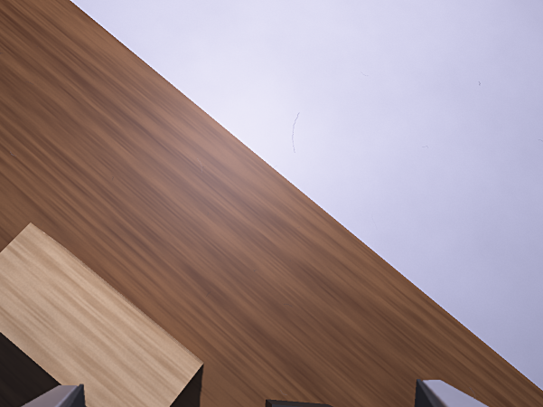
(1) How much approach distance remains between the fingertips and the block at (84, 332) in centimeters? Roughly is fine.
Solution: 9 centimeters
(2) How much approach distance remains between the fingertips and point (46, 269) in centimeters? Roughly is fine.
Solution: 10 centimeters
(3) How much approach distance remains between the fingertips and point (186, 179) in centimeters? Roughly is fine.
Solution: 19 centimeters
